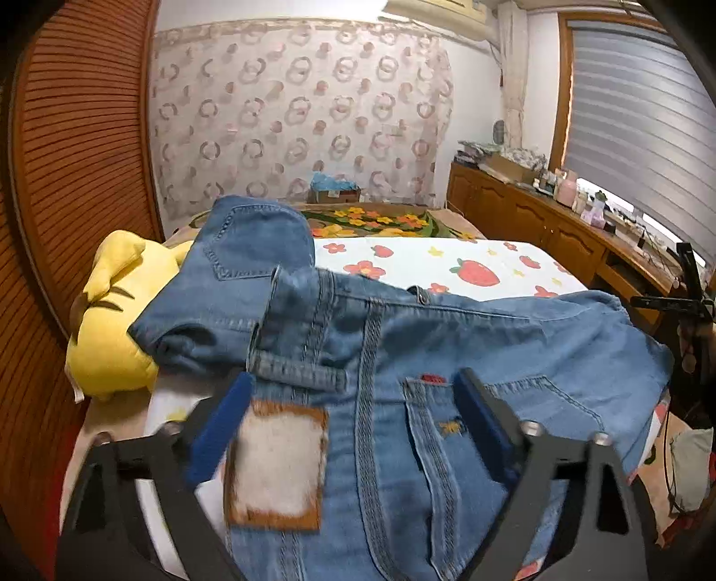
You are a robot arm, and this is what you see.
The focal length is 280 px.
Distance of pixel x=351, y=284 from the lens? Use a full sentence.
Pixel x=351, y=284 is at a depth of 174 mm.
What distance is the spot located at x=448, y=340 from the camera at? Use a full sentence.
The z-distance from the camera to the spot located at x=448, y=340 is 201 mm.
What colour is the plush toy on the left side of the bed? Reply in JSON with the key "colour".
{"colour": "yellow"}
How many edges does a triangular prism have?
Nine edges
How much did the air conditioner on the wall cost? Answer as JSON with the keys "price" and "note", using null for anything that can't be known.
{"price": null, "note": "The price can't be told from the photo."}
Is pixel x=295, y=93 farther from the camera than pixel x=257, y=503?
yes
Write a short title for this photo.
Denim Spread Across a Bedroom
